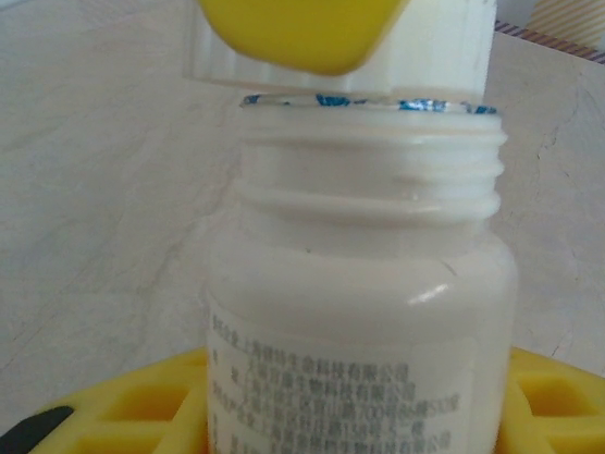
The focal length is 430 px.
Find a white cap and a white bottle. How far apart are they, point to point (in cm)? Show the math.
White cap: at (433, 54), depth: about 4.7 cm
White bottle: at (363, 281), depth: about 4.8 cm
Offset across the image: about 2.6 cm
Depth offset = 4.8 - 4.7 = 0.1 cm
Distance = sqrt(offset across the image^2 + depth offset^2) = sqrt(2.6^2 + 0.1^2) = 2.6 cm
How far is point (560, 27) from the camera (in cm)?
53.2
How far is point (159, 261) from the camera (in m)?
0.248
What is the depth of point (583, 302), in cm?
25.8
